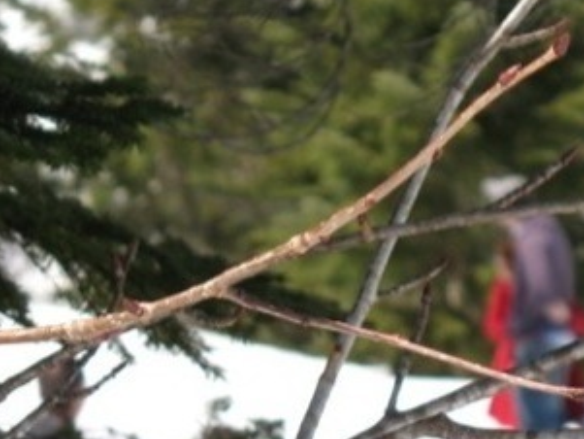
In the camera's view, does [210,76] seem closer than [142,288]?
No

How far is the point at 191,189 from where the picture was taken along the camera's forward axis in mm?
17836

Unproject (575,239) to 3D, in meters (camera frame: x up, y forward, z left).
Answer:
(-0.17, 15.83, -2.35)

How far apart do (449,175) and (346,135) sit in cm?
87

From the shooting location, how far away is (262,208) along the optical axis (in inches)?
690

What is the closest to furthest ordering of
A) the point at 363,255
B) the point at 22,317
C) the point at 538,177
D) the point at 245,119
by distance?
the point at 538,177 → the point at 22,317 → the point at 245,119 → the point at 363,255

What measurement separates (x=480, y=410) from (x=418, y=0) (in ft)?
13.5

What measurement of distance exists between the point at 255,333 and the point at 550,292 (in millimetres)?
5426

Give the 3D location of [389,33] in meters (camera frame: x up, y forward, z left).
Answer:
(1.34, 13.84, -0.70)

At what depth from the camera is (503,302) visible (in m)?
9.63

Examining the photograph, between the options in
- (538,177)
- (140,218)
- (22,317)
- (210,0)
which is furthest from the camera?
(140,218)

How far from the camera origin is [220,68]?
8899mm

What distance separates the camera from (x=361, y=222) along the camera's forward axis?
2.00m

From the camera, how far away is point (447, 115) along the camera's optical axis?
2262mm

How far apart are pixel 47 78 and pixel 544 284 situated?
603 cm

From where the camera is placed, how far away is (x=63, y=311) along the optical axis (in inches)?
382

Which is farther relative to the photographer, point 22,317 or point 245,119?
point 245,119

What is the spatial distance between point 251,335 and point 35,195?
0.51 meters

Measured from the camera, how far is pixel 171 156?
17.1 metres

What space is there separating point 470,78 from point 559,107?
1218 cm

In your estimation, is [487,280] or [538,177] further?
[487,280]

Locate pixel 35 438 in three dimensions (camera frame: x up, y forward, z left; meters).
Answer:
(-0.55, 4.91, 0.64)

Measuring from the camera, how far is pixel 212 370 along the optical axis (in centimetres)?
373
